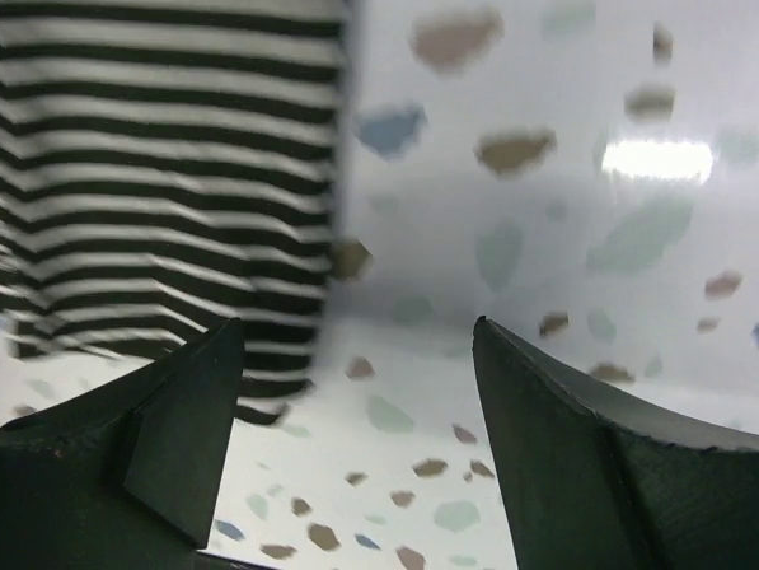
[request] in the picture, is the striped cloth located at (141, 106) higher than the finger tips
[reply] Yes.
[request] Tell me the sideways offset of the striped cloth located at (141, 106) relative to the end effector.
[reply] Measured sideways from the fingers, the position of the striped cloth is 62 millimeters to the left.
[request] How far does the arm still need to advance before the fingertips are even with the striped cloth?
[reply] Projected onto the approach axis, the distance from the fingertips to the striped cloth comes to 47 millimeters.
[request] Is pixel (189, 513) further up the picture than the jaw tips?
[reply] No.
